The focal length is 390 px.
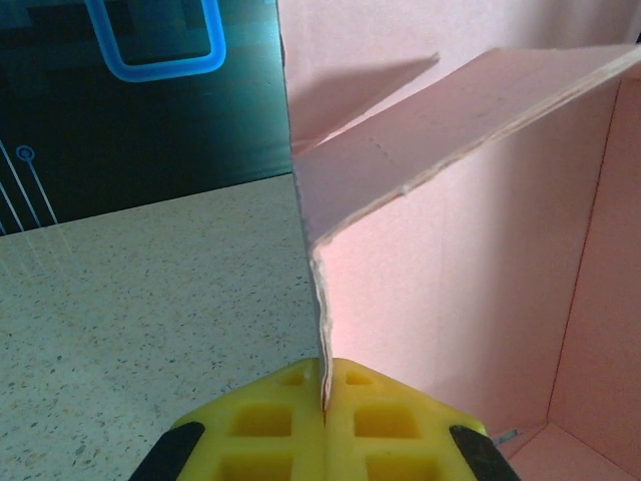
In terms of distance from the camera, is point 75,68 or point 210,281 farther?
point 75,68

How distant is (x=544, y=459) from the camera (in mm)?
158

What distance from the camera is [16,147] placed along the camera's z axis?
1.397 feet

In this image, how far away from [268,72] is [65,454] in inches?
17.04

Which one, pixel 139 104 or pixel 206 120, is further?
pixel 206 120

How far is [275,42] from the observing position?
1.547ft

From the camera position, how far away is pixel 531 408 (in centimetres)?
16.3

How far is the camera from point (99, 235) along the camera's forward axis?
42.1 centimetres

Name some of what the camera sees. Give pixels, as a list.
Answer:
- side wall (317, 302)

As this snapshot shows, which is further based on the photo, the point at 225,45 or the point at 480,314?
the point at 225,45

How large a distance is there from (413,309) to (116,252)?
35.2 centimetres

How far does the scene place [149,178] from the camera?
48.4cm

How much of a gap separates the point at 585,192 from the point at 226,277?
25.9cm

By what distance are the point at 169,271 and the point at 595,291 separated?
30.6 centimetres

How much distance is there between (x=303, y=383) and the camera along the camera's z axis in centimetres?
8.0

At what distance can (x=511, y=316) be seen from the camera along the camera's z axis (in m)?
0.13

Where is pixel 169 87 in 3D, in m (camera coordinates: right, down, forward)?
(-0.176, -0.178, 0.452)

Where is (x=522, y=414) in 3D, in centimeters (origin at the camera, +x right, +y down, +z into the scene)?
(8.5, 7.3, 16.2)
